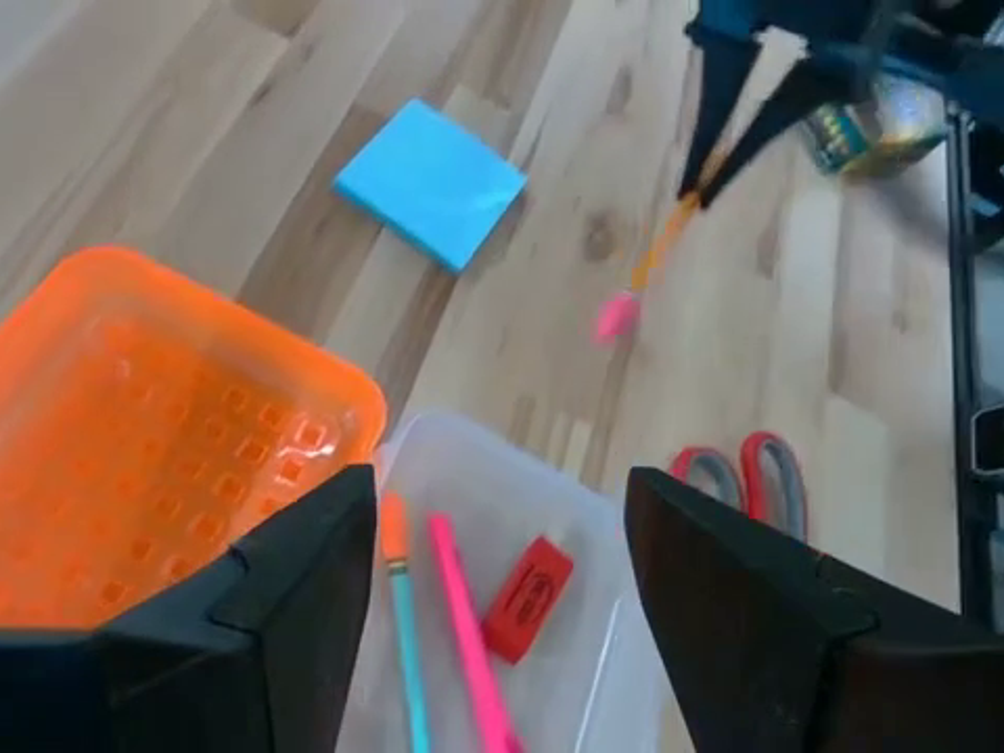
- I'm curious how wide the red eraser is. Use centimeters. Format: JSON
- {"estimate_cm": 2.2}
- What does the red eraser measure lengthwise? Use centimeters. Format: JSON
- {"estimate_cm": 5.0}
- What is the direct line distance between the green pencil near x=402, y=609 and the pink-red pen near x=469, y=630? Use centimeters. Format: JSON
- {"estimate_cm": 2.8}
